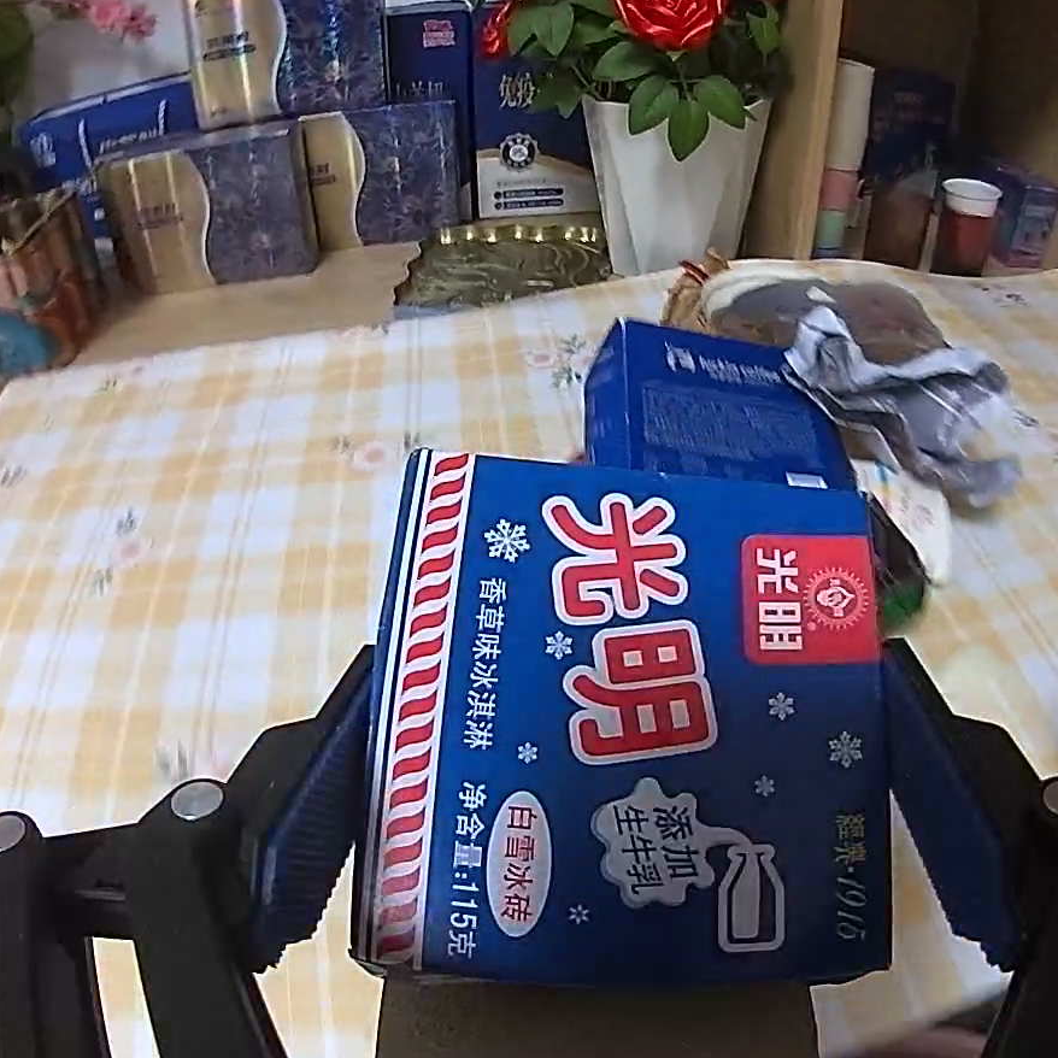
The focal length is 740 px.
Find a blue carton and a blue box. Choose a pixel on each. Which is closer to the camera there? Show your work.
Blue carton: pixel (630, 758), depth ≈ 10.1 cm
Blue box: pixel (697, 405), depth ≈ 36.9 cm
Comparison: 10.1 < 36.9
Answer: blue carton
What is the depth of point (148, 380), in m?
0.507
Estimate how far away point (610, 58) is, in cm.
51.6
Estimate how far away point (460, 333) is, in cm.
56.6
